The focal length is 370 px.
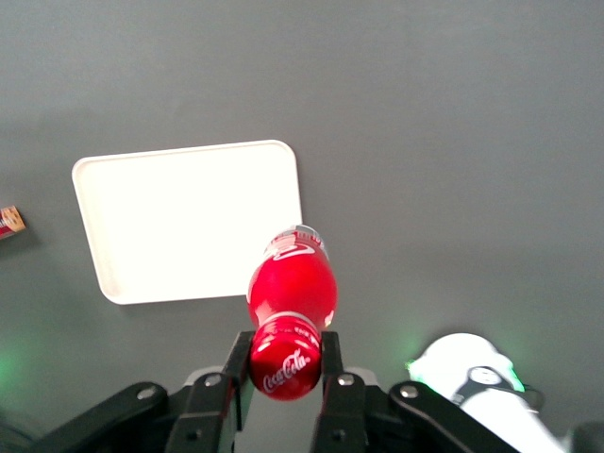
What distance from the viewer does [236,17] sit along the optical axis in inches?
20.31

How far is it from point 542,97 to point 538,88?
0.050 ft

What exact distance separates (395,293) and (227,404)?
0.551m

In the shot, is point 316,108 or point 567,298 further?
point 567,298

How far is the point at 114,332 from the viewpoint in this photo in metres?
0.653

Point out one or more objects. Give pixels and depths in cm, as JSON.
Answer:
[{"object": "bottle", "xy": [291, 283], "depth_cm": 17.6}]

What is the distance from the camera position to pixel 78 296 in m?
0.636

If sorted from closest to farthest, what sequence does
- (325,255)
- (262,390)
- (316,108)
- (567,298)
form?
(262,390), (325,255), (316,108), (567,298)

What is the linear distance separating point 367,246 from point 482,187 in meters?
0.203

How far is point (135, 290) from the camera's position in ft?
2.067

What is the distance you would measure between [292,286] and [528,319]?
61.2 cm

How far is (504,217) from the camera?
1.908 feet

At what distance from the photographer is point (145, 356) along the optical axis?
667mm

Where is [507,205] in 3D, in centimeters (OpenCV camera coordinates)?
(32.1, -3.5, 57.6)

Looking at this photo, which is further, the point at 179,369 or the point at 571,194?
the point at 179,369

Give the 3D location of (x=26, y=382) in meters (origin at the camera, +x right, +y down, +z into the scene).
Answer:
(-0.526, 0.293, 0.679)

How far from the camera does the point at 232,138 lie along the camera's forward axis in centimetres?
56.3

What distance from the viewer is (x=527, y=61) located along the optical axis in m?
0.519
